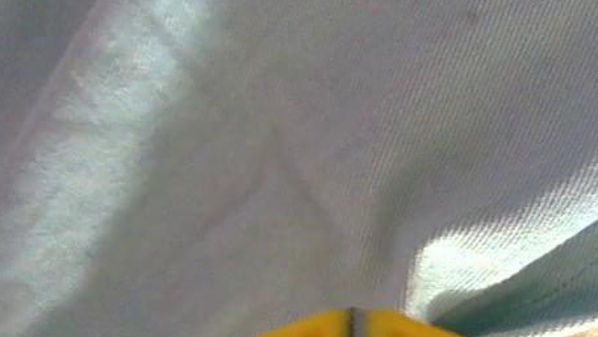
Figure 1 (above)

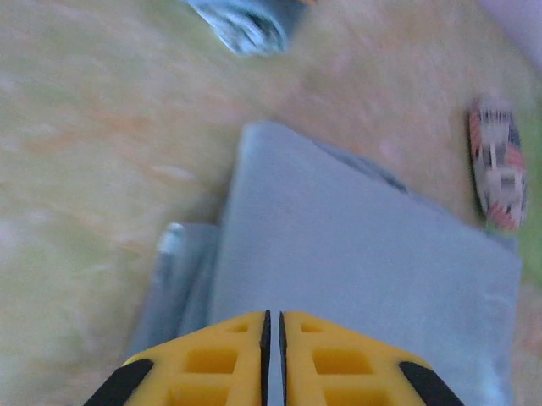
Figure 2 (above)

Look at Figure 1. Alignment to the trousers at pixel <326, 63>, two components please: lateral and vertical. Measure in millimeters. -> left by 10; up by 14
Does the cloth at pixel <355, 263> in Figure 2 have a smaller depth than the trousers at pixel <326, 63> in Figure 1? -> No
